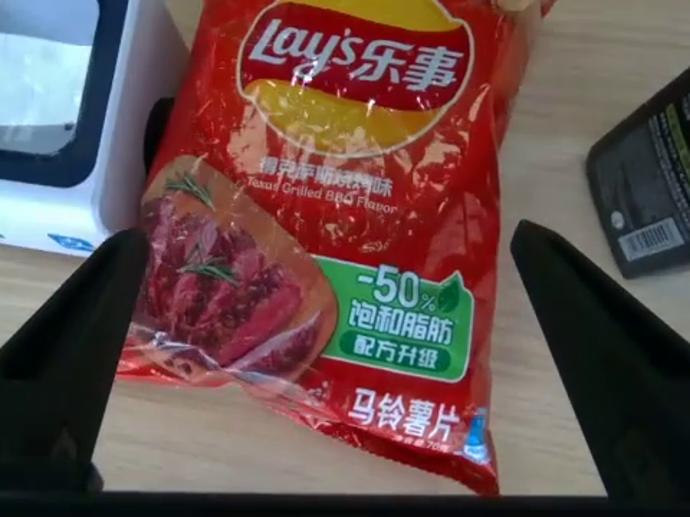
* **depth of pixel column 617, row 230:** 21 cm
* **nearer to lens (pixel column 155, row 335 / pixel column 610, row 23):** Pixel column 155, row 335
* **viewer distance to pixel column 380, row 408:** 17 cm
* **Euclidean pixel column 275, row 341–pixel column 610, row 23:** 24 cm
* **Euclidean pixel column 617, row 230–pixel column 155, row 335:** 20 cm
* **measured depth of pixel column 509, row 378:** 21 cm
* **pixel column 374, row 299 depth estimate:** 17 cm
